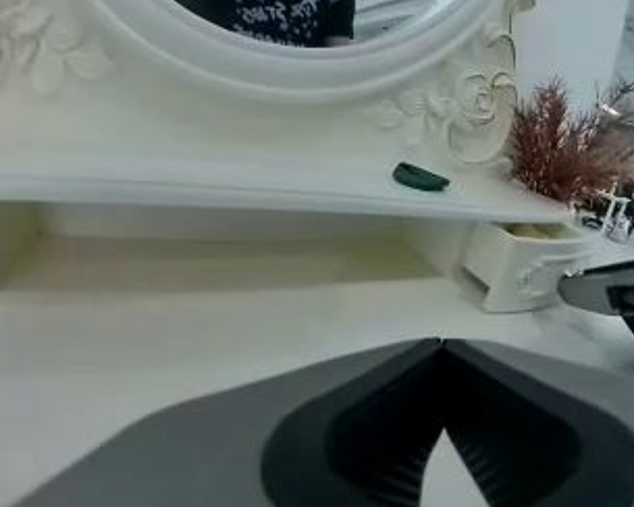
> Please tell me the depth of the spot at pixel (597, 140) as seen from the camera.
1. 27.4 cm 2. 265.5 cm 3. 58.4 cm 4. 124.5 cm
1.
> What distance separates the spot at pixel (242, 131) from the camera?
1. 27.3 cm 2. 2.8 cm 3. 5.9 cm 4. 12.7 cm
1.
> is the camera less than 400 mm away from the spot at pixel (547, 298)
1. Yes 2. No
1.
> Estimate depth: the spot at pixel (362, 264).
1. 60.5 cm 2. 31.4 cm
2.
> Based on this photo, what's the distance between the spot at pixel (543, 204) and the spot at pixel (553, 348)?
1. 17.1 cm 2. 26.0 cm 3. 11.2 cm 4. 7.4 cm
1.
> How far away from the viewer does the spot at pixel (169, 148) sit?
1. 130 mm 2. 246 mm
2.
